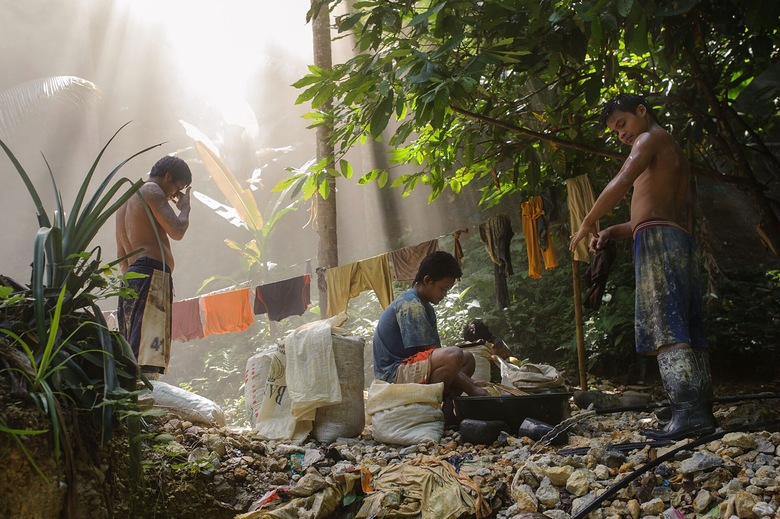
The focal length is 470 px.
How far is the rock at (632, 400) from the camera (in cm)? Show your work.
Edges: (619, 401), (648, 400)
True span ~ 24.7 cm
Span in pixels = sqrt((648 - 619)**2 + (401 - 400)**2) = 29 px
Distance = focal length * true span / span in pixels = 470 * 24.7 / 29 = 400.3 cm
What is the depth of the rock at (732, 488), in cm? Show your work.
Edges: (720, 495), (741, 481)
True span ~ 9.8 cm
Span in pixels = sqrt((741 - 720)**2 + (495 - 481)**2) = 25 px
Distance = focal length * true span / span in pixels = 470 * 9.8 / 25 = 184.2 cm
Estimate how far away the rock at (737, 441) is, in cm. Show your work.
Edges: (721, 439), (757, 445)
True span ~ 16.4 cm
Span in pixels = sqrt((757 - 721)**2 + (445 - 439)**2) = 36 px
Distance = focal length * true span / span in pixels = 470 * 16.4 / 36 = 214.1 cm
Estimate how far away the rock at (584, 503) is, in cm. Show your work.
Edges: (571, 514), (595, 495)
True span ~ 13.3 cm
Span in pixels = sqrt((595 - 571)**2 + (514 - 495)**2) = 31 px
Distance = focal length * true span / span in pixels = 470 * 13.3 / 31 = 201.6 cm
